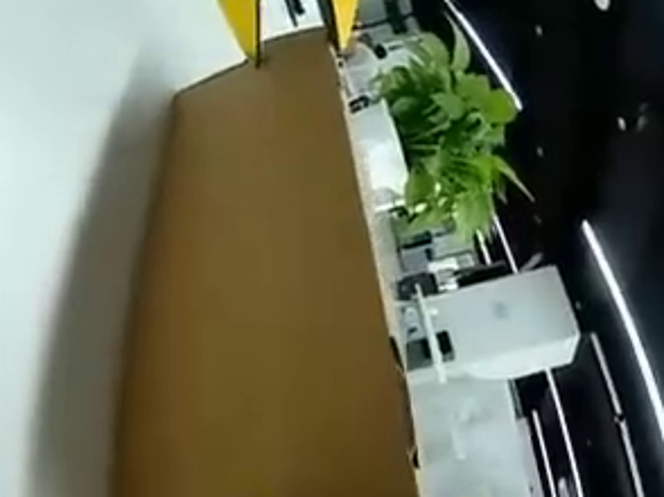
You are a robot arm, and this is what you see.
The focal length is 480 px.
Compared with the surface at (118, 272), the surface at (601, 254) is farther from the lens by 363.7 cm.
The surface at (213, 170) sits 21.2 cm from the camera.
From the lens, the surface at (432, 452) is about 105.9 cm away.
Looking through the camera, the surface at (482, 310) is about 551.8 cm away.
